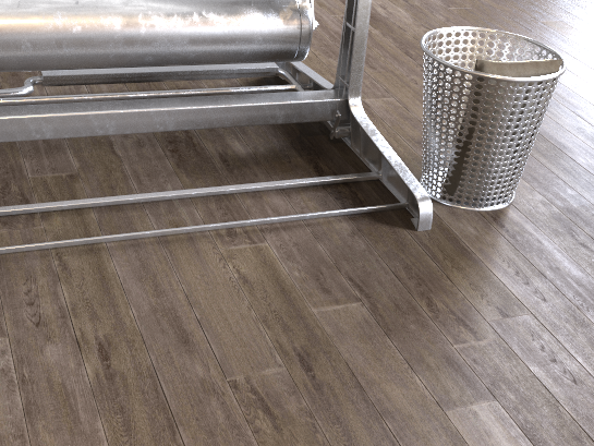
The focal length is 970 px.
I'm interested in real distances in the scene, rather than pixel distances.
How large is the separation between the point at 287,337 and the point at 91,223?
0.56 m

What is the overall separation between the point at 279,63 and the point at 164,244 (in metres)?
1.07

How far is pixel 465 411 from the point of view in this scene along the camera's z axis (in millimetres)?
1680

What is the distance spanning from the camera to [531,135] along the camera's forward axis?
2.26m

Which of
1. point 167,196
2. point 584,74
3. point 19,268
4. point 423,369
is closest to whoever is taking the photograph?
point 423,369

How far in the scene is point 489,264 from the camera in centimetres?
212

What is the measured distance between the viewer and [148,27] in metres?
2.37

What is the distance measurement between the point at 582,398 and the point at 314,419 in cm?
50

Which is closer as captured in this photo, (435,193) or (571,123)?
(435,193)

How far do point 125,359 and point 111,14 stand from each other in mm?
958

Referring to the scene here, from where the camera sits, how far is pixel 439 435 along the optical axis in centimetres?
162

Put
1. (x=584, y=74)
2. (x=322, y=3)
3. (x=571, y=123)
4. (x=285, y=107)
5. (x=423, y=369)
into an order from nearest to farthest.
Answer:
(x=423, y=369) → (x=285, y=107) → (x=571, y=123) → (x=584, y=74) → (x=322, y=3)

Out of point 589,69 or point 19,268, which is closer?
point 19,268

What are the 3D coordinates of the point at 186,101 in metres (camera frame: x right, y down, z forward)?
(-0.27, -0.30, 2.39)

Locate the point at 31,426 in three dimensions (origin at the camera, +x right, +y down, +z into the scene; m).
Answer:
(-0.41, 0.32, 1.58)

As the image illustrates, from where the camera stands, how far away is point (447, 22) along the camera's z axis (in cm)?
365

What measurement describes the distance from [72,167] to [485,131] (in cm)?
97

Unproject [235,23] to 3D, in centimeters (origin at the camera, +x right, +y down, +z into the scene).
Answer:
(-15, -51, 244)

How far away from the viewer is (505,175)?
7.50 ft

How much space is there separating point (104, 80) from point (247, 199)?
2.18 ft

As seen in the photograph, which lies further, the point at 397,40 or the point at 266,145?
the point at 397,40

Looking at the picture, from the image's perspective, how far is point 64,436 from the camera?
61.7 inches

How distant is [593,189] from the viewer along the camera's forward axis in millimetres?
2497
